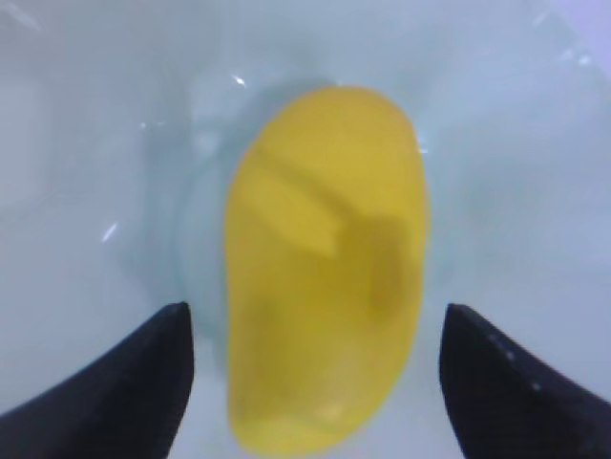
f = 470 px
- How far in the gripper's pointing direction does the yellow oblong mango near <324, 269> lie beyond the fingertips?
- roughly 0.018m
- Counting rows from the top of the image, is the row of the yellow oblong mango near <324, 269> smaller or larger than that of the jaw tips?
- smaller
